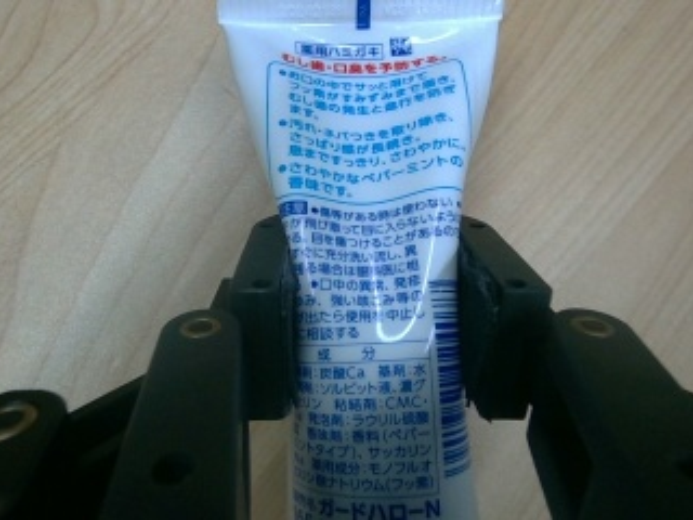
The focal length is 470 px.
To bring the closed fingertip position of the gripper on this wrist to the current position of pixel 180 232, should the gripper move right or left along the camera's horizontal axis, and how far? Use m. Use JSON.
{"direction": "left", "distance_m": 0.049}

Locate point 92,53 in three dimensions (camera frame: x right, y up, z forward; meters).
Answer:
(-0.068, 0.055, 0.122)

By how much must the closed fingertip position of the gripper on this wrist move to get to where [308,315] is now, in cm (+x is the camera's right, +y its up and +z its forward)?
(-1.4, -0.8, -2.5)

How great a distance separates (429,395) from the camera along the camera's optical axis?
8.5 cm

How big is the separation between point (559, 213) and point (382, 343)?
7.0cm

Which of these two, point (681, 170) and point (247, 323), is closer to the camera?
point (247, 323)

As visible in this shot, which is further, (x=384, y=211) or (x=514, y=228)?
(x=514, y=228)

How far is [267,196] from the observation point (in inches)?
4.77

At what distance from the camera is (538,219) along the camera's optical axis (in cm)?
12.5

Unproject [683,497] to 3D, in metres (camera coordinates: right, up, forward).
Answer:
(0.033, -0.023, 0.047)

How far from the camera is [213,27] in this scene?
125mm

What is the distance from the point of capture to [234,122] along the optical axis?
12.3cm

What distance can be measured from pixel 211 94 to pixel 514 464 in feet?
0.401

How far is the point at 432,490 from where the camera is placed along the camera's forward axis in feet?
0.271

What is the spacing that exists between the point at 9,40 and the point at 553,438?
0.156m

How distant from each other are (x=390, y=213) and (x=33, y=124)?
0.324 ft

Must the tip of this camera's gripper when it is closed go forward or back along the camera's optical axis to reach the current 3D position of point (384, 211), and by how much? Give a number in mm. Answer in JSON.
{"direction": "back", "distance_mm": 24}

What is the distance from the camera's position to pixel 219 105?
12.3 centimetres

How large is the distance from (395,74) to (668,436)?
0.232 ft

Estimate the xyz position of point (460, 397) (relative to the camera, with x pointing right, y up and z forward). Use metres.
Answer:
(0.021, -0.025, 0.086)

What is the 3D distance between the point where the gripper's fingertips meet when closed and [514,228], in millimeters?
40

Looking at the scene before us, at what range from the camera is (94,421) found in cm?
6.5

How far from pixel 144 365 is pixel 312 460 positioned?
0.053 metres

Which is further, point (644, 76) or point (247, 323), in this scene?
point (644, 76)

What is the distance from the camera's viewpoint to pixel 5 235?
116 mm
